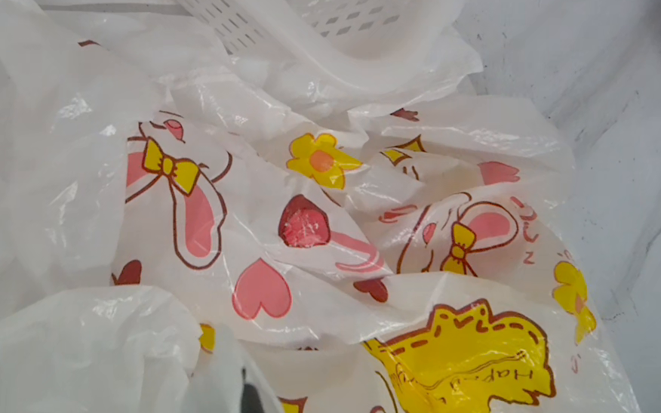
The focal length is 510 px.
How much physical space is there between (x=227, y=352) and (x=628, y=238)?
0.453 meters

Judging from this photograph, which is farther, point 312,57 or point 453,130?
point 453,130

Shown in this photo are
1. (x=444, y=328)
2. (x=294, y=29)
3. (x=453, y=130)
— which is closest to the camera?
(x=294, y=29)

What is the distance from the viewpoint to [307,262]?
0.242m

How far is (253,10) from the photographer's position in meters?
0.182

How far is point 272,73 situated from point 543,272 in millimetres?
159

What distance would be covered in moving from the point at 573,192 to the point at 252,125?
28.1cm

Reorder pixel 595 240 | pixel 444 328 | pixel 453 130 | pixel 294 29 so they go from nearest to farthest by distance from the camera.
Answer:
pixel 294 29 < pixel 444 328 < pixel 453 130 < pixel 595 240

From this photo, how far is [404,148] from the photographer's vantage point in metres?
0.299

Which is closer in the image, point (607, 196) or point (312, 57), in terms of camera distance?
point (312, 57)

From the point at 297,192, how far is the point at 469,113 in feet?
0.388

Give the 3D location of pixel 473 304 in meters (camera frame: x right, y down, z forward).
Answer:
(0.060, 0.038, 0.260)

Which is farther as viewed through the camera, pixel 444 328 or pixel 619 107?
pixel 619 107

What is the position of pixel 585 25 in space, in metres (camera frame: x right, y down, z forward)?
(0.206, -0.147, 0.470)

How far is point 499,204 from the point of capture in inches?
11.52

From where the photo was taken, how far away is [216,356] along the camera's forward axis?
0.098 m

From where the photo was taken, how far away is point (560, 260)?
0.288 meters

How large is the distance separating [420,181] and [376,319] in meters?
0.077

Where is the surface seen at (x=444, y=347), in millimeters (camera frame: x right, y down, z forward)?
(46, 55, 256)

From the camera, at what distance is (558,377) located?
0.263 m

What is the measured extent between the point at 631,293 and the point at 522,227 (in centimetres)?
23.0

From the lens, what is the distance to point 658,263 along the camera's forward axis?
1.641 feet

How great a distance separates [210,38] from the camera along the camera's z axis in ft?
0.836
